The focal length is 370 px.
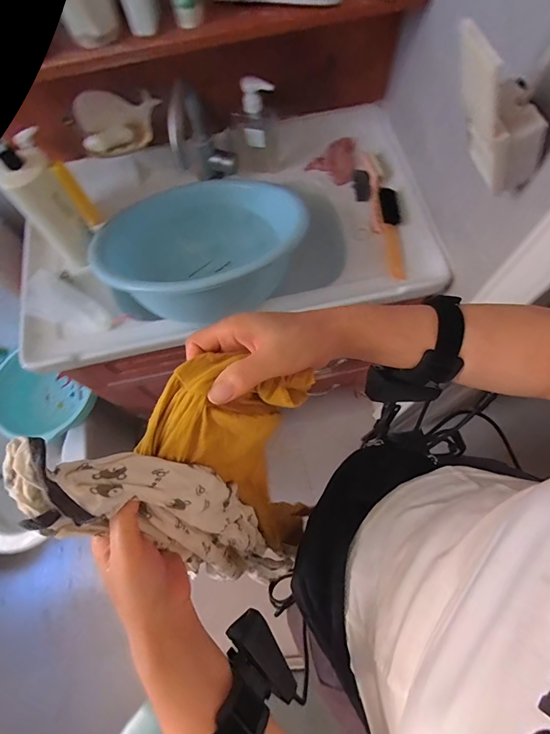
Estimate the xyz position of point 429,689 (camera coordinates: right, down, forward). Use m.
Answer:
(0.084, 0.176, 0.200)

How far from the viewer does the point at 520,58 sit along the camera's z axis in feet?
1.966

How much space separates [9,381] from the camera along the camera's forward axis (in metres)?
1.007

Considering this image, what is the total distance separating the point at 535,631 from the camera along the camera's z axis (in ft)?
0.603

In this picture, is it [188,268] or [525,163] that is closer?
[525,163]

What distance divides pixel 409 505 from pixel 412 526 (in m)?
0.028

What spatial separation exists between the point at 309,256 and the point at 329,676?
77.8 cm

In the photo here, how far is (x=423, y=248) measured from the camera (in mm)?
715

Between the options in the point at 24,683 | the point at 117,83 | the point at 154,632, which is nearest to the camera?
the point at 154,632

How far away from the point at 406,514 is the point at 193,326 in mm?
496

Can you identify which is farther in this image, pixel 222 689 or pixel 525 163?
pixel 525 163

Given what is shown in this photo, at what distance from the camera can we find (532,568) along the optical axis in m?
0.202

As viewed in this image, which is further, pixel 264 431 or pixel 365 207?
pixel 365 207

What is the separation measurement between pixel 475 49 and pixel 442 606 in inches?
19.12

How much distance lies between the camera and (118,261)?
28.42 inches

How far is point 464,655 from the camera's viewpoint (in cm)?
19.6

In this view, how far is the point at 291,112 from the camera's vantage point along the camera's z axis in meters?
0.787

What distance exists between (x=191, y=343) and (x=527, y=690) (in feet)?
0.901

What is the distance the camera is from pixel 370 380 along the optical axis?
356 millimetres

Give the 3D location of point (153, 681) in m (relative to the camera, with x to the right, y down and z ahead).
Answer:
(-0.087, 0.223, 0.260)

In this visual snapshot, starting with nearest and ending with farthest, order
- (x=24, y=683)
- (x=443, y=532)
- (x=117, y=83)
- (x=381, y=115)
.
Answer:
1. (x=443, y=532)
2. (x=117, y=83)
3. (x=381, y=115)
4. (x=24, y=683)

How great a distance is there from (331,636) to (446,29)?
92.2 cm

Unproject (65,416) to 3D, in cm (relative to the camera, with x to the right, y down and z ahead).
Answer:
(-59.2, 13.9, 103.4)
